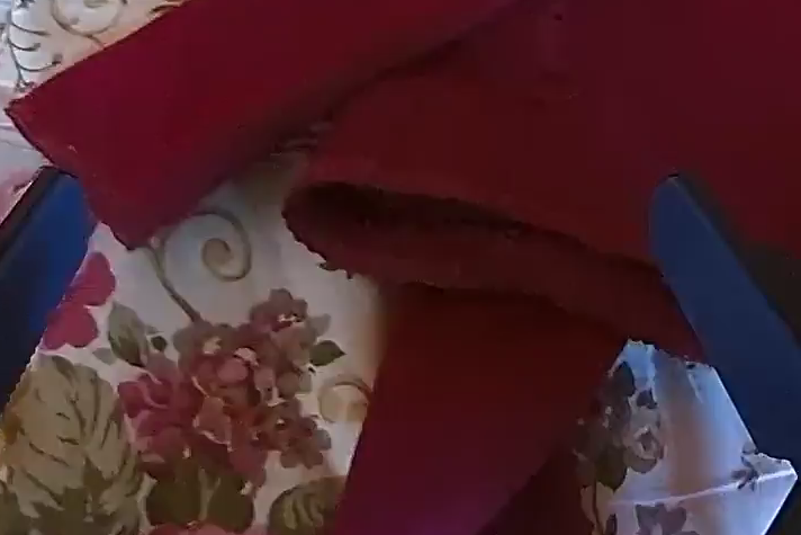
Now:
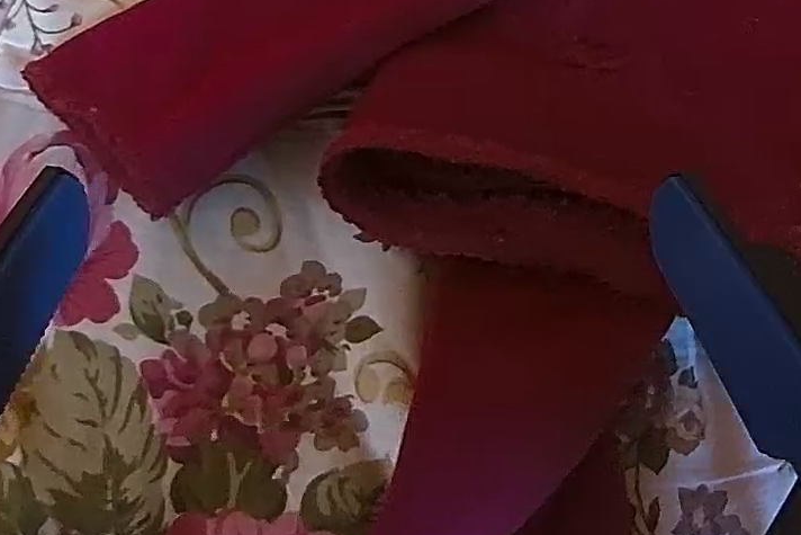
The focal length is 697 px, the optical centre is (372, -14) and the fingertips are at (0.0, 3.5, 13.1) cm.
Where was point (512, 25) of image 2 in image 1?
[477, 59]
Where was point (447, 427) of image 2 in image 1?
[406, 441]
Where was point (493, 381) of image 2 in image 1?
[446, 403]
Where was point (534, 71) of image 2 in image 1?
[489, 110]
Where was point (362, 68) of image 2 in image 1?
[332, 102]
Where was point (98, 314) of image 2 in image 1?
[78, 340]
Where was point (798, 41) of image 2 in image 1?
[756, 71]
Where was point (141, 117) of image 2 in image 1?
[119, 152]
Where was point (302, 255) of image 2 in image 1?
[270, 283]
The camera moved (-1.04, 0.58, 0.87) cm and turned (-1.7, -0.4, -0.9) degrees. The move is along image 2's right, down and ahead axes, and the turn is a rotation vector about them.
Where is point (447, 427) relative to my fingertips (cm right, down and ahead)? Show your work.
Match in image 1: (406, 441)
Lens distortion: too large to triangulate
Depth by eye: about 13.2 cm
Right of the camera: about 1.7 cm
Down from the camera: about 9.8 cm
Offset = (right, down, depth) - fingertips = (1.7, 9.8, 13.2) - (0.0, 3.5, 13.1) = (1.7, 6.3, 0.1) cm
Between the fingers? no
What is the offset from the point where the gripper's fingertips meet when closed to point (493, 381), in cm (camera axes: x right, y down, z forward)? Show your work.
Match in image 1: (446, 403)
Lens distortion: too large to triangulate
Depth by eye: about 14.2 cm
Right of the camera: about 2.8 cm
Down from the camera: about 9.2 cm
Offset = (right, down, depth) - fingertips = (2.8, 9.2, 14.2) - (0.0, 3.5, 13.1) = (2.8, 5.7, 1.1) cm
Between the fingers? no
